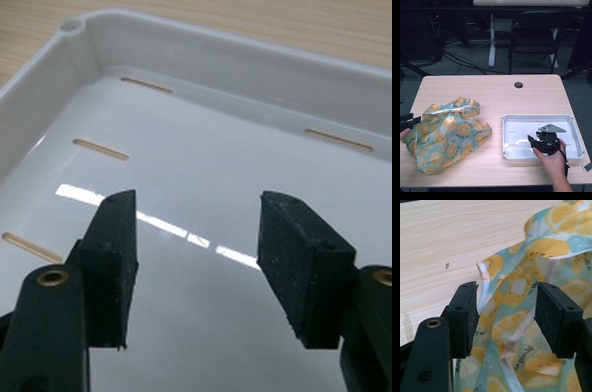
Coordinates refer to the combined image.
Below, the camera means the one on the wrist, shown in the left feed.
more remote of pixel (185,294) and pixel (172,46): pixel (172,46)
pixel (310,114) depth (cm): 20
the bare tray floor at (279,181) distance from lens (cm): 18
